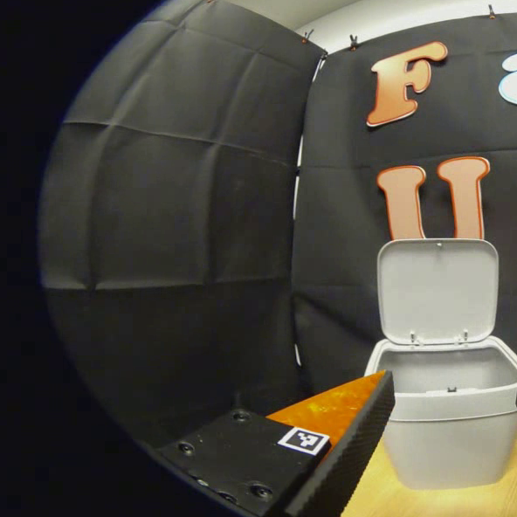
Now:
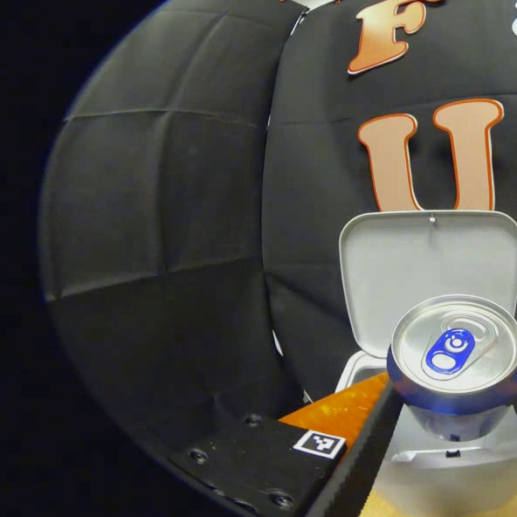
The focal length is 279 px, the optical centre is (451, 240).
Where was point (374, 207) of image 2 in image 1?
[389, 239]
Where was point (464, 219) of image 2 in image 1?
[461, 244]
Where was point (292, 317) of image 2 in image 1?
[313, 332]
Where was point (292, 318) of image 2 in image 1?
[313, 333]
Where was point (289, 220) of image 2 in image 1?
[317, 248]
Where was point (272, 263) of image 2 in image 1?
[299, 284]
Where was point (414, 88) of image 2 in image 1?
[421, 142]
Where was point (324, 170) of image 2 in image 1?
[348, 208]
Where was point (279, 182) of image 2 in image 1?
[308, 216]
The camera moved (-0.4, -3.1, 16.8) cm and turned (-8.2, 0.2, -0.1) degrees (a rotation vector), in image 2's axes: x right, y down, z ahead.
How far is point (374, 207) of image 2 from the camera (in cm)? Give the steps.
Same point in image 1: (389, 239)
Lens distortion: too large to triangulate
Depth: about 65.0 cm
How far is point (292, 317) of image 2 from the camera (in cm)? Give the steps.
Same point in image 1: (313, 332)
Lens distortion: too large to triangulate
Depth: about 72.8 cm
